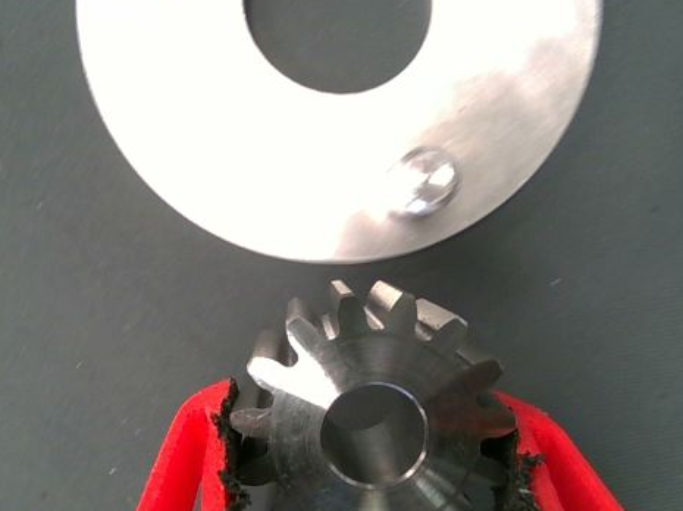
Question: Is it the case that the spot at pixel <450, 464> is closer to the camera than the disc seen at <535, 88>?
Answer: Yes.

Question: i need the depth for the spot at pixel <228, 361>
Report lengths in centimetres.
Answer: 15.3 cm.

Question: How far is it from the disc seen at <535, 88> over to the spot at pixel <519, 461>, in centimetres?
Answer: 10.5 cm.

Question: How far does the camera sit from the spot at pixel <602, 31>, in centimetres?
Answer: 15.9 cm.

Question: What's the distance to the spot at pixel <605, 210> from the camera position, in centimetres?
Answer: 15.9 cm.

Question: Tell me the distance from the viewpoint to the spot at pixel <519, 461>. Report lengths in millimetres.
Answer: 81 mm.

